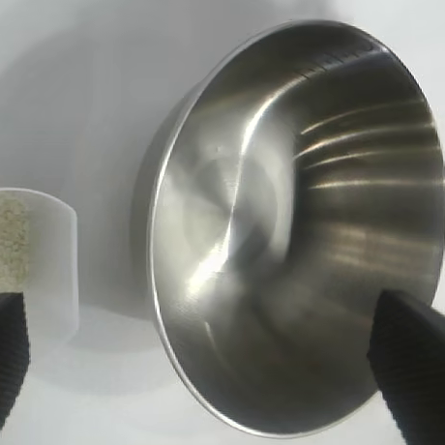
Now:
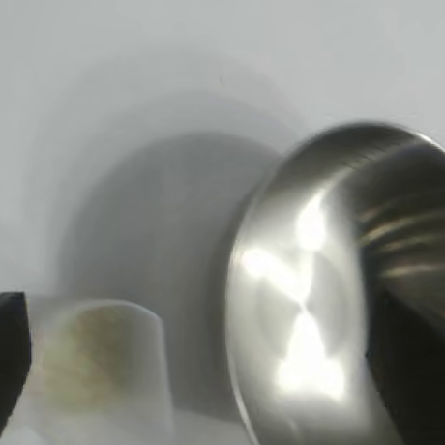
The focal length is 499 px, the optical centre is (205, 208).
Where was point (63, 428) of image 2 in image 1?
out of view
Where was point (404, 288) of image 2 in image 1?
[333, 203]
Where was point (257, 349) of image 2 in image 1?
[178, 252]
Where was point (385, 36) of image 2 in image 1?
out of view
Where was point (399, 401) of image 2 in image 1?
on the gripper
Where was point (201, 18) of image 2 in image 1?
out of view
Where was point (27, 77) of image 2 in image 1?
out of view
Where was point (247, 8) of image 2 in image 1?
out of view
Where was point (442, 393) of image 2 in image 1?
on the gripper
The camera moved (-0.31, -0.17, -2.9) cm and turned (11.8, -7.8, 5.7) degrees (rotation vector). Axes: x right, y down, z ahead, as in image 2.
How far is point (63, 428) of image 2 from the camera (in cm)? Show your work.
Same point in image 1: out of view, so can't triangulate
Depth ~ 29.4 cm
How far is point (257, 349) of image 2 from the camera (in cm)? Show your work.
Same point in image 1: (178, 252)
Lens distortion: small
Corrected for the turn = (178, 252) rotated by (-11.8, 7.8, -5.7) degrees = (256, 358)
Shift in y = 358 - 349 = 9 px, too small to triangulate
Depth ~ 34.7 cm
